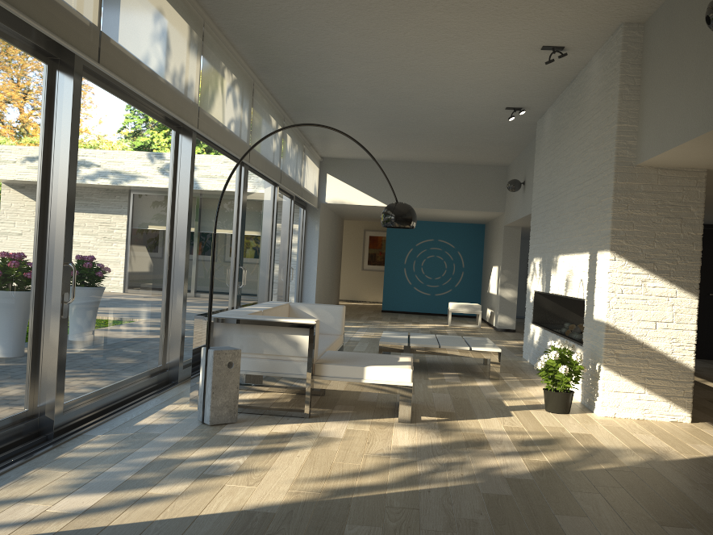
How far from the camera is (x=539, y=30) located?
229 inches

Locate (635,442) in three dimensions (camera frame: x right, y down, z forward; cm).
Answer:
(184, 115, 471)

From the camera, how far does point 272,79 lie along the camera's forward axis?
25.9 ft

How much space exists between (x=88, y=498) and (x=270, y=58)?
5.07 m

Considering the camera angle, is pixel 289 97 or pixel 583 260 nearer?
pixel 583 260

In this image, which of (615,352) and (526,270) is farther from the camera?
(526,270)

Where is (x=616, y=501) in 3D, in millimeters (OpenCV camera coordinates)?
(1246, 1120, 3426)

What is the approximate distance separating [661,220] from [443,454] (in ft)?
8.95

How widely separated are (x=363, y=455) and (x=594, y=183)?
134 inches

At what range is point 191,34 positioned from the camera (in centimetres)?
557

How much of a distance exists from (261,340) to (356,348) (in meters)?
4.30

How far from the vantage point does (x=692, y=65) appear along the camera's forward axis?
448 cm

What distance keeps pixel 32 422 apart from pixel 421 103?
6.06 m

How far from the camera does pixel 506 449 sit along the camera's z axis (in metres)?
4.31

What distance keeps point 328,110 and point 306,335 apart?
5024 mm

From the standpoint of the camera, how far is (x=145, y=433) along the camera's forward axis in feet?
13.7

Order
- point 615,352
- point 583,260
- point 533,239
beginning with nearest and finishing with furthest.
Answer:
point 615,352 → point 583,260 → point 533,239

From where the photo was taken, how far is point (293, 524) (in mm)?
2870

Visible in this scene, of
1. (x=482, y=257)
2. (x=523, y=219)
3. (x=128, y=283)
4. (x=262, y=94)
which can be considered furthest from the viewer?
(x=482, y=257)

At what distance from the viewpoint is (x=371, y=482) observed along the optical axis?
3501 mm

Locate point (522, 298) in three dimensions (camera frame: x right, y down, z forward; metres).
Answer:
(4.09, 0.75, 17.64)

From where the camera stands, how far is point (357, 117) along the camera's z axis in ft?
31.6

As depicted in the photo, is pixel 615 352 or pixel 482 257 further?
pixel 482 257
